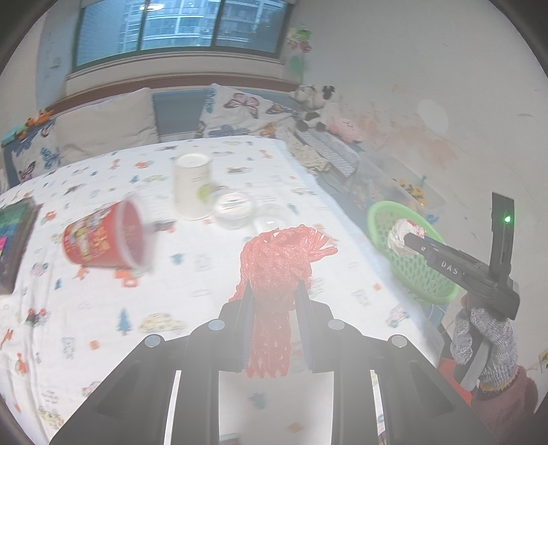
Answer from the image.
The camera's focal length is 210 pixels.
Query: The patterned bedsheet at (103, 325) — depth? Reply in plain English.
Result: The patterned bedsheet at (103, 325) sits 6 inches from the camera.
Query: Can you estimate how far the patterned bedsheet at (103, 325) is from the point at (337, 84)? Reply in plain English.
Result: Measured in 3D, the distance from the point at (337, 84) to the patterned bedsheet at (103, 325) is 65 inches.
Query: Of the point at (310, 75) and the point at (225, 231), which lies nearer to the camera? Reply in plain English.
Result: Between the point at (225, 231) and the point at (310, 75), the nearer to the camera turns out to be the point at (225, 231).
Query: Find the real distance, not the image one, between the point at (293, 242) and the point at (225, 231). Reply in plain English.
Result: The distance separating the point at (293, 242) and the point at (225, 231) is roughly 7 inches.
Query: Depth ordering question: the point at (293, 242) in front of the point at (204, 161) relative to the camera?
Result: Yes
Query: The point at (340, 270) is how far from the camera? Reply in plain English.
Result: Along the camera's viewing axis, the point at (340, 270) is 11 inches out.
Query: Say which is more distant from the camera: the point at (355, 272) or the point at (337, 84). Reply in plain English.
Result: Of the point at (355, 272) and the point at (337, 84), the camera is farther from the point at (337, 84).
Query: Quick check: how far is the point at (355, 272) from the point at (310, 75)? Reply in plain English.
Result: Taking depth into account, the point at (355, 272) and the point at (310, 75) are 67 inches apart.
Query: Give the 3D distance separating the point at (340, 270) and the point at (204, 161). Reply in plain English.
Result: The distance from the point at (340, 270) to the point at (204, 161) is 10 inches.
